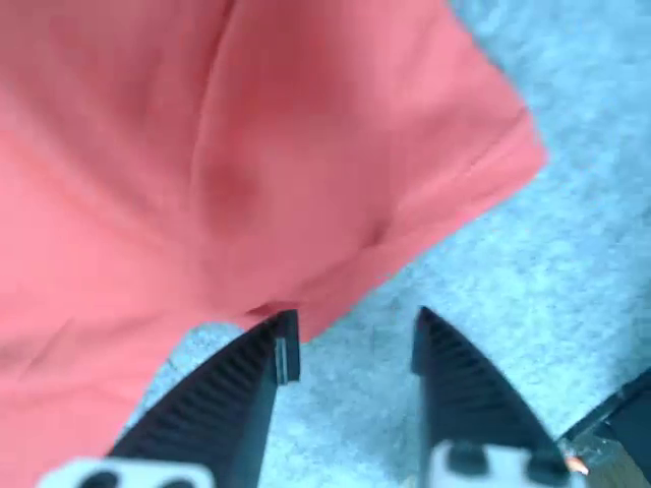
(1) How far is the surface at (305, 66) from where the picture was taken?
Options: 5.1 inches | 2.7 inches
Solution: 5.1 inches
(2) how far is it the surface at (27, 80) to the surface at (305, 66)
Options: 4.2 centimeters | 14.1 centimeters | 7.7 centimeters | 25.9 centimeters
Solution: 7.7 centimeters
